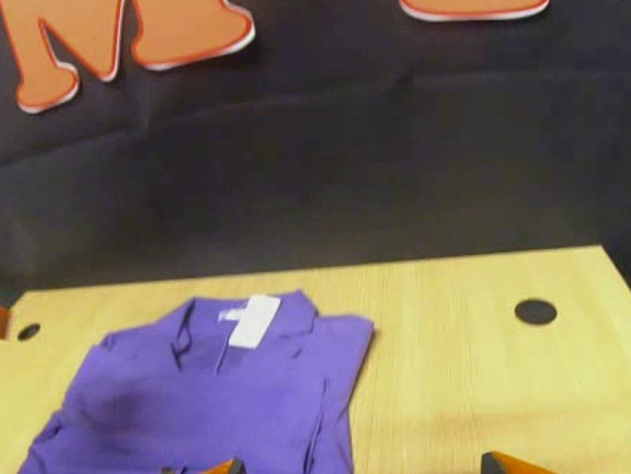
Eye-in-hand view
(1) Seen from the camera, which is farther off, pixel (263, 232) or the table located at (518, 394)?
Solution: Pixel (263, 232).
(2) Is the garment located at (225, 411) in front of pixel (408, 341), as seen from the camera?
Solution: Yep.
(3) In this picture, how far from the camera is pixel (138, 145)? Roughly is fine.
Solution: 22 in.
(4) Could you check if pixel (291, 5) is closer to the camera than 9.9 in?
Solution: Nope.
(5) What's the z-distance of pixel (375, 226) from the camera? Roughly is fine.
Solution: 24 in.
